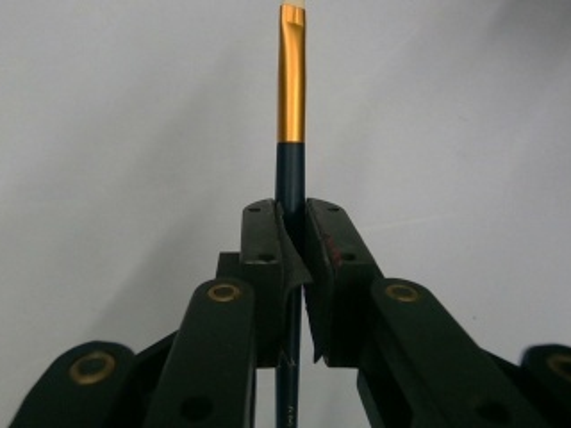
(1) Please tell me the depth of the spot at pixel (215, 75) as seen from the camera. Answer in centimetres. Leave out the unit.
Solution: 17.4
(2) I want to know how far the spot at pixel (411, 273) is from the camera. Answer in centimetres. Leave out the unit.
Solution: 17.3
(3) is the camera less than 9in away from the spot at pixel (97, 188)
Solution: Yes.
